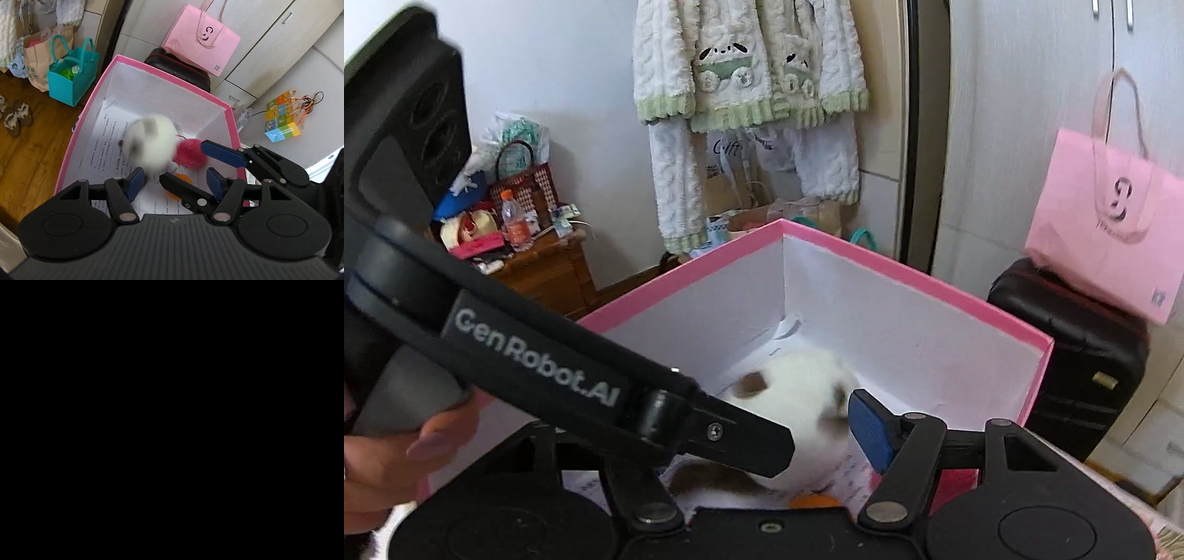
Operator: Between the red pom-pom located at x=190, y=154 and the pink box located at x=75, y=142, which is nearer the lens? Answer in a sentence.
Robot: In the comparison between the pink box located at x=75, y=142 and the red pom-pom located at x=190, y=154, the closer to the camera is the pink box.
Operator: What depth does the camera see the point at x=194, y=158 at? Answer in a sentence.
Robot: Looking through the camera, the point at x=194, y=158 is about 10.5 in away.
Operator: What's the depth to the point at x=100, y=4? Answer in a sentence.
Robot: Looking through the camera, the point at x=100, y=4 is about 25.3 in away.
Operator: Along the viewing direction, how far away is the point at x=215, y=157? Answer in a sentence.
Robot: Looking through the camera, the point at x=215, y=157 is about 7.3 in away.
Operator: Which one is farther, camera-wise: the point at x=59, y=57 or the point at x=267, y=85? Answer in a sentence.
Robot: Of the point at x=59, y=57 and the point at x=267, y=85, the more distant from the viewpoint is the point at x=267, y=85.
Operator: For this image, determine the depth of the point at x=193, y=161. Answer in a sentence.
Robot: From the viewpoint of this photo, the point at x=193, y=161 is 10.5 in away.
Operator: The red pom-pom located at x=190, y=154 is how far from the pink box located at x=75, y=142? Answer in a sentence.
Robot: A string stretched from the pink box located at x=75, y=142 to the red pom-pom located at x=190, y=154 would measure 7.3 in.
Operator: Is the camera more than 64 in away from the point at x=297, y=107?
Robot: Nope.
